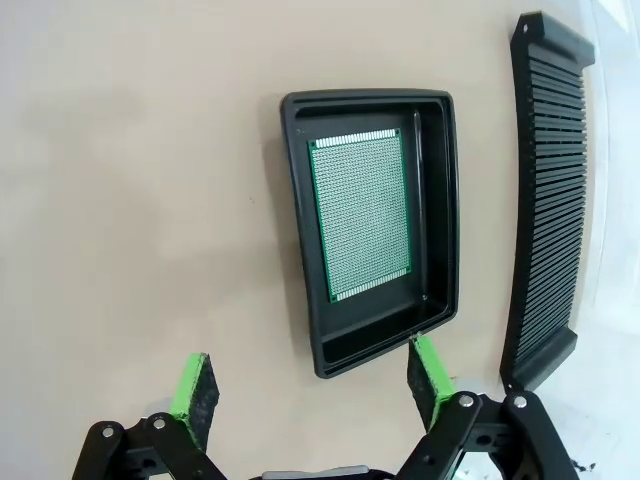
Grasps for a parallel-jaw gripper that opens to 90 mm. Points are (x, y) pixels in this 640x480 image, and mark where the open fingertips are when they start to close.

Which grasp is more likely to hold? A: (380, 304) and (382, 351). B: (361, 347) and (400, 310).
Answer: A

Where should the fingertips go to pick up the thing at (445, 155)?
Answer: [[262, 272], [327, 255]]

